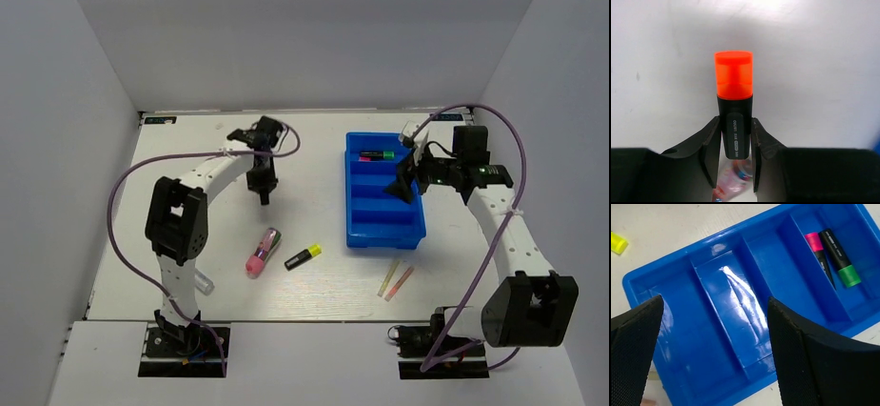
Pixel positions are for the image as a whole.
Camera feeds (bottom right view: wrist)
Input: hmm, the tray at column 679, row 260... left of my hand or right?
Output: It's left for the tray at column 679, row 260.
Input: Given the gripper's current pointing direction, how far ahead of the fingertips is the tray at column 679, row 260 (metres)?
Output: Approximately 0.118 m.
